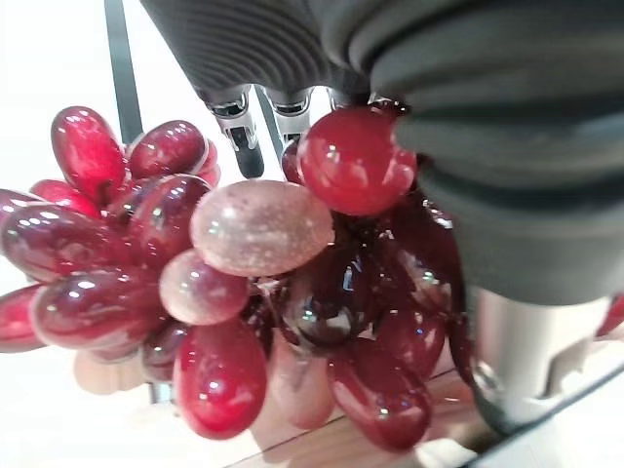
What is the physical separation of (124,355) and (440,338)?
0.103m

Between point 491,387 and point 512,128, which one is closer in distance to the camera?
point 512,128

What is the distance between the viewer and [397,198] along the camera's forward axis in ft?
0.269

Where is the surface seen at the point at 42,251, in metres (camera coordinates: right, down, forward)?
(-0.080, -0.001, 0.088)

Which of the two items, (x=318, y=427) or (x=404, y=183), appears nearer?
(x=404, y=183)

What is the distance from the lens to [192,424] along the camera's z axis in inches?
3.29

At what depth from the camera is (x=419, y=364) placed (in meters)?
0.096

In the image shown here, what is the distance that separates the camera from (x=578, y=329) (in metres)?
0.058

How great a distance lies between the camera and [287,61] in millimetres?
74

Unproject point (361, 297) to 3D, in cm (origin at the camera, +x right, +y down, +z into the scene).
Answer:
(1.3, 1.4, 9.5)

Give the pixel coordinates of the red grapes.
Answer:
(259,228)

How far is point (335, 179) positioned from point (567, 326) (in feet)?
0.185

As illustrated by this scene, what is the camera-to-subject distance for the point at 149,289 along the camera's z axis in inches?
3.70

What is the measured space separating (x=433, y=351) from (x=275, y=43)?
9.6 centimetres

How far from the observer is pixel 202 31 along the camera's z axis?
66 millimetres

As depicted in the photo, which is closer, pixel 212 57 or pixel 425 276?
pixel 212 57

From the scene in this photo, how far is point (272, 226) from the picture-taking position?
7.7 cm

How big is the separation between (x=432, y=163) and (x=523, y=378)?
5.2 cm
